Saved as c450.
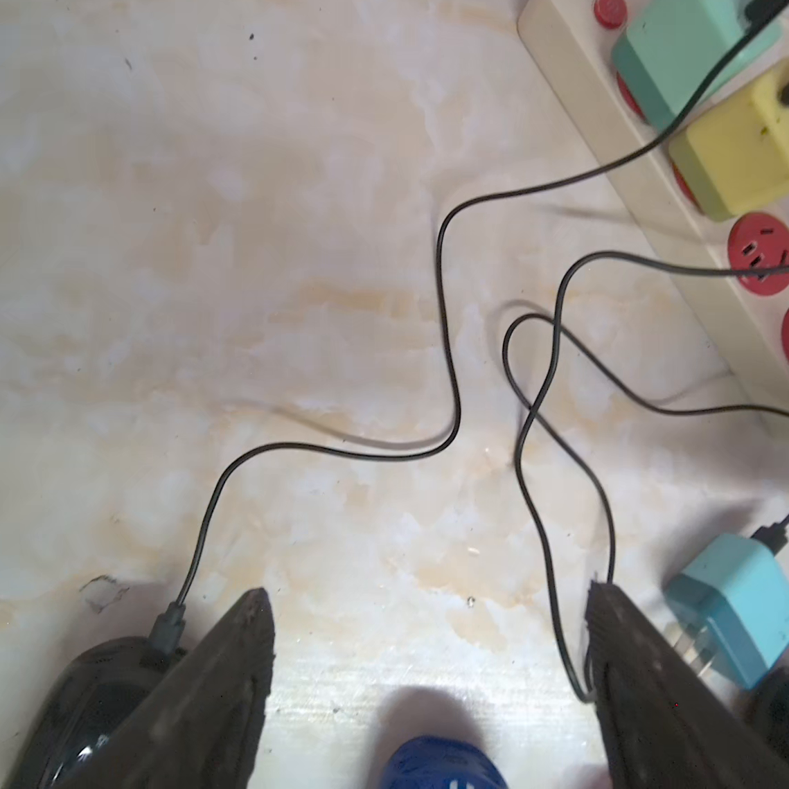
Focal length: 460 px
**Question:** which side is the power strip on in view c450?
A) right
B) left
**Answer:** A

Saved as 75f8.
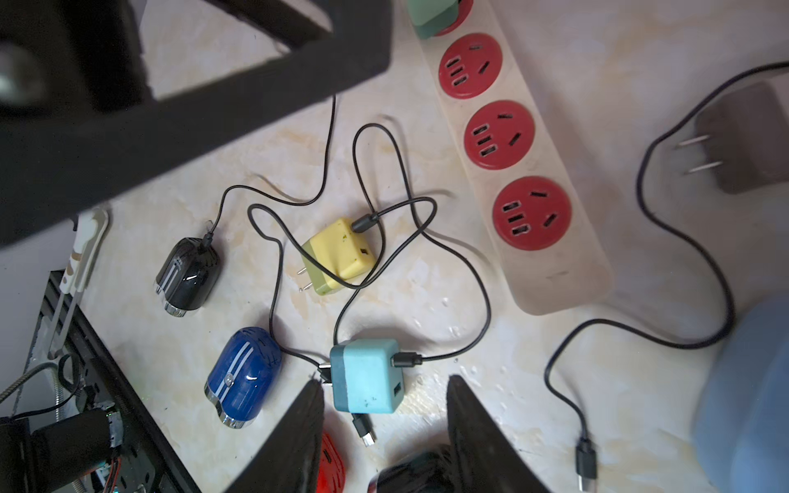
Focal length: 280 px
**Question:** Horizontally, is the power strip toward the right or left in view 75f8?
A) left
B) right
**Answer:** B

